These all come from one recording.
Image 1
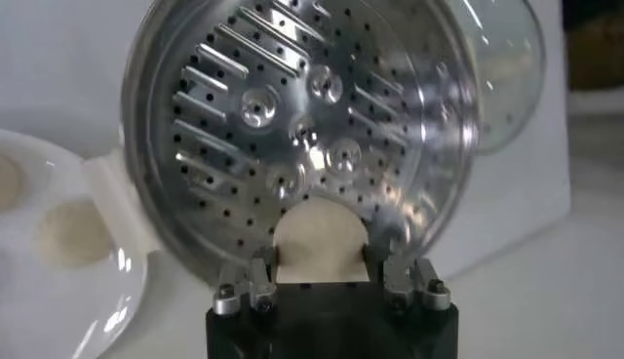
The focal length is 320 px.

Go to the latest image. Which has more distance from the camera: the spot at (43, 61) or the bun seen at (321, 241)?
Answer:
spot at (43, 61)
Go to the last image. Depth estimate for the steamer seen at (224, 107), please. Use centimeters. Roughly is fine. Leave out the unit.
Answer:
29
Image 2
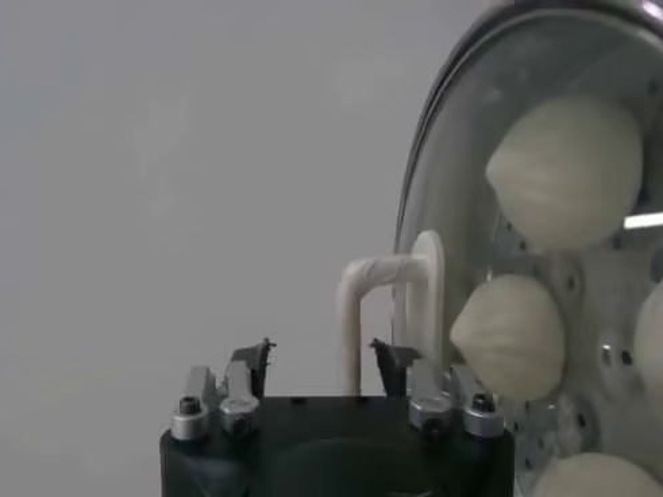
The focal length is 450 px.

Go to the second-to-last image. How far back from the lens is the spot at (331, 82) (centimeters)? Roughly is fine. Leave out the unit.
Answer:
32
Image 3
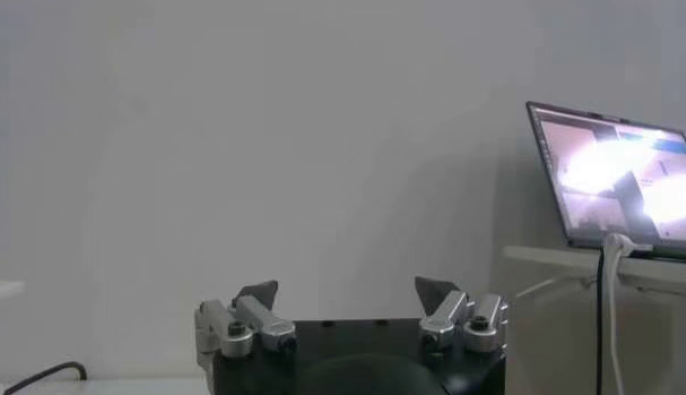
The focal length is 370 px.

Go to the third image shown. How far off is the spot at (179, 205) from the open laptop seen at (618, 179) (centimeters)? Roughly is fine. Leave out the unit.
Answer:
68
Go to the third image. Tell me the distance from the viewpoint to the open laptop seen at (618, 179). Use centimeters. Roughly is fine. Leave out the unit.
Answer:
59
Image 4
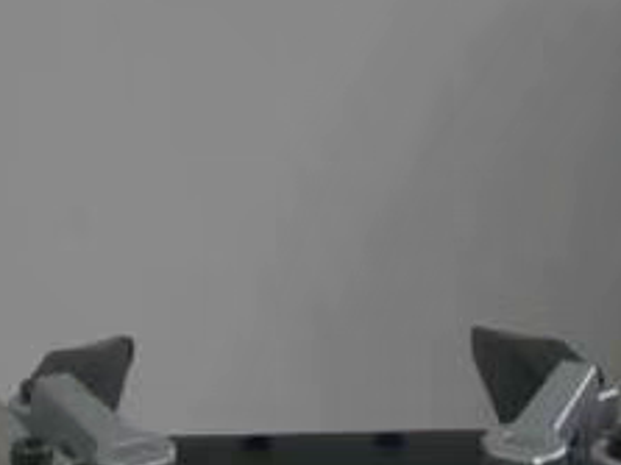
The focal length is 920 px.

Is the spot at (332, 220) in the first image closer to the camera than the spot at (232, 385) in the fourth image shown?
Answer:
Yep.
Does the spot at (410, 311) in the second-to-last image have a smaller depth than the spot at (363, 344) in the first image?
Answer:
Nope.
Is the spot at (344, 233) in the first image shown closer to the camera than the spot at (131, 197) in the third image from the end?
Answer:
Yep.
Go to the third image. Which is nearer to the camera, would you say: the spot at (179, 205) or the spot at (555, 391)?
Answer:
spot at (179, 205)
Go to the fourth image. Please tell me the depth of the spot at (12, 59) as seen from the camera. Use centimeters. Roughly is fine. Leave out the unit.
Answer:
52
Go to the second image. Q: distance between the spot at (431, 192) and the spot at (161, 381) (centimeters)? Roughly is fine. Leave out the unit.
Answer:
41
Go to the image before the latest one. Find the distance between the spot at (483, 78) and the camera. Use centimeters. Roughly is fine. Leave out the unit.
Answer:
66
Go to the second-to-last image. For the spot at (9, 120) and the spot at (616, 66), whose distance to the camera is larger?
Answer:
spot at (616, 66)
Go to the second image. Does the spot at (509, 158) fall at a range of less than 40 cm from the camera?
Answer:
Yep.
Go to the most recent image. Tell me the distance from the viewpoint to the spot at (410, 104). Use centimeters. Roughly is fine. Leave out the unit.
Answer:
58
